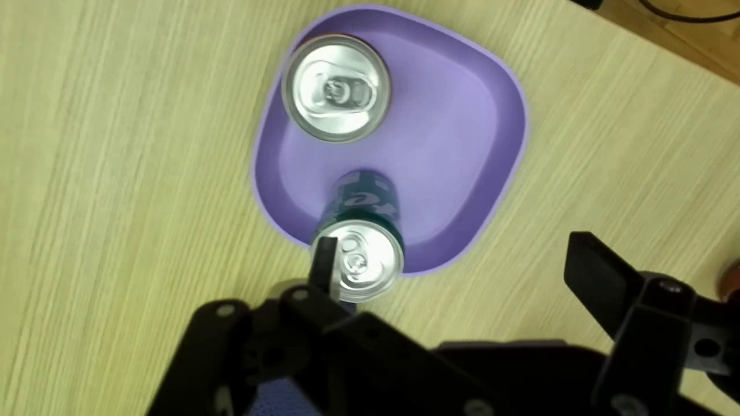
Q1. Measure the width of the can near (335, 85) from the image.
A1. 5.5 cm

